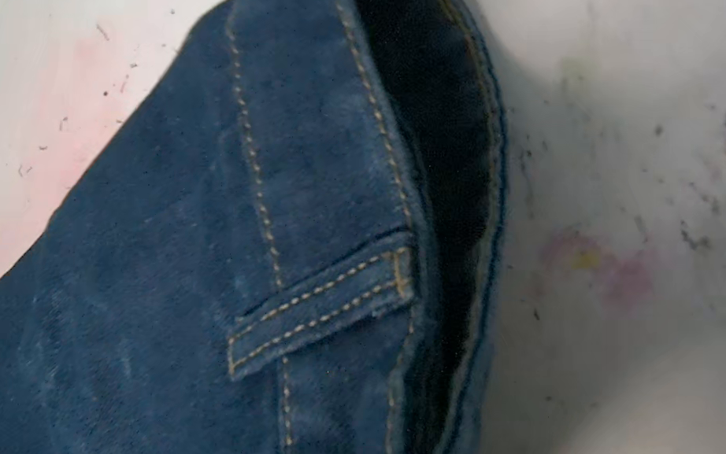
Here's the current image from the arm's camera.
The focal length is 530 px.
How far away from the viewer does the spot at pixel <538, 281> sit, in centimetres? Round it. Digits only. 14
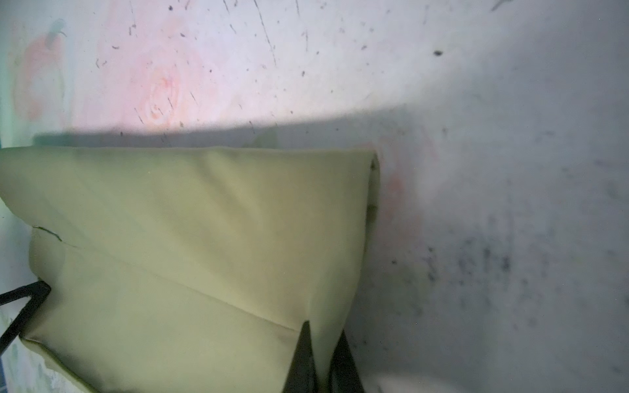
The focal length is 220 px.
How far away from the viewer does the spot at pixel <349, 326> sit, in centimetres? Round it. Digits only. 10
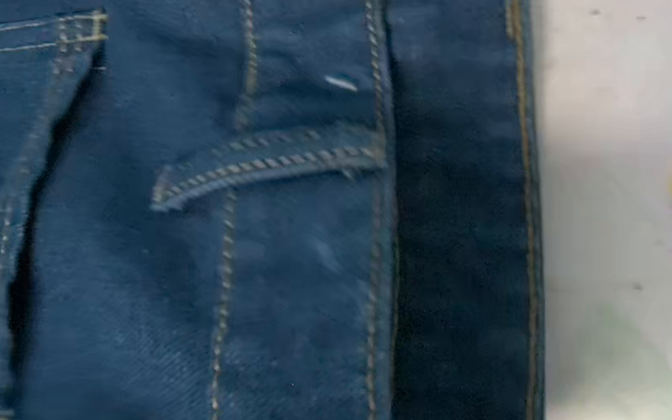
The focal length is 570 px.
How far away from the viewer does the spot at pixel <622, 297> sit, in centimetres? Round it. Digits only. 14
